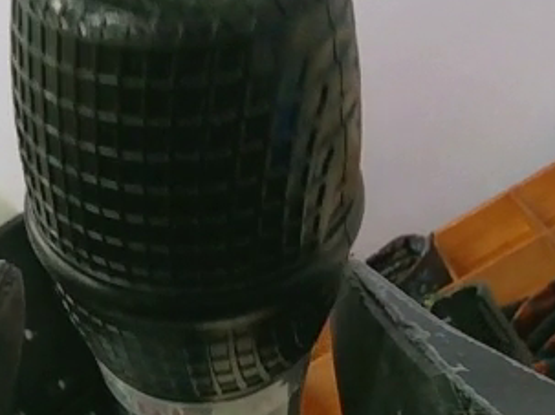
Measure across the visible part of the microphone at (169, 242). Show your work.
Real size ~ 4.1 cm
Edges: (35, 248), (354, 235)
Size in pixels = sqrt((354 - 35)**2 + (248 - 235)**2) = 319 px
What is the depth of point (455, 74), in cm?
79.1
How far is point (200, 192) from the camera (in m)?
0.09
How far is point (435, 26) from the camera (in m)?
0.78
